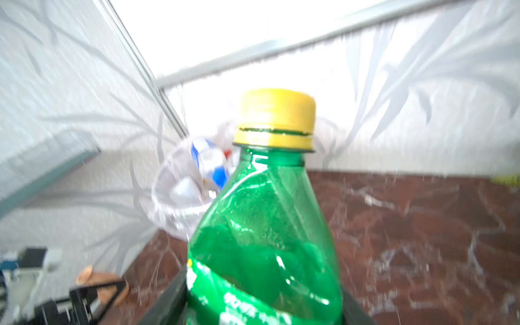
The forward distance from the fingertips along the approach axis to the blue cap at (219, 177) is 8.7 inches.
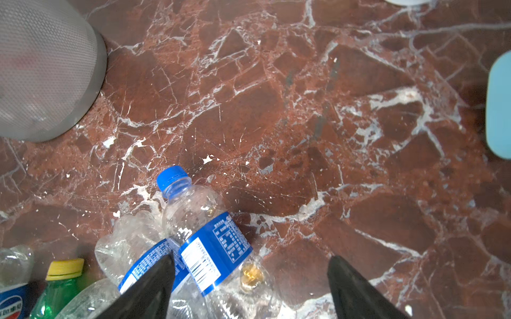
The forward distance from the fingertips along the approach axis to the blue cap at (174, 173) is 3.9 inches.
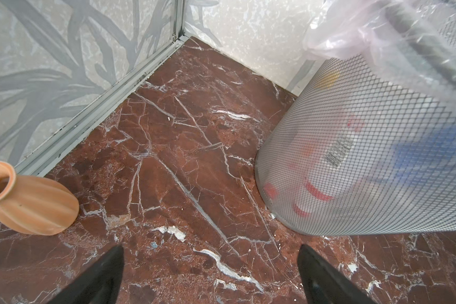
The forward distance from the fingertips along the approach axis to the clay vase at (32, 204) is 3.1 inches.
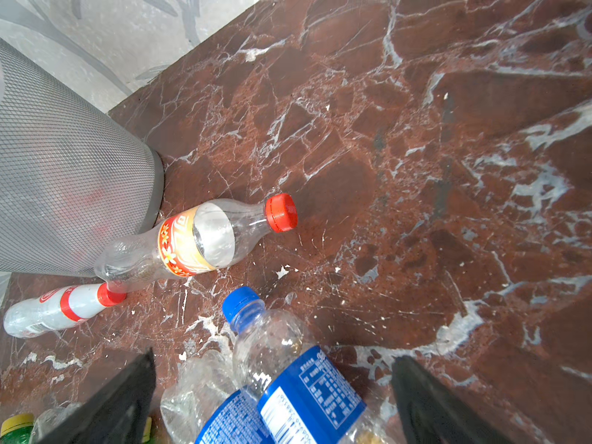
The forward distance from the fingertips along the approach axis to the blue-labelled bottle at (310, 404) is 0.8 inches.
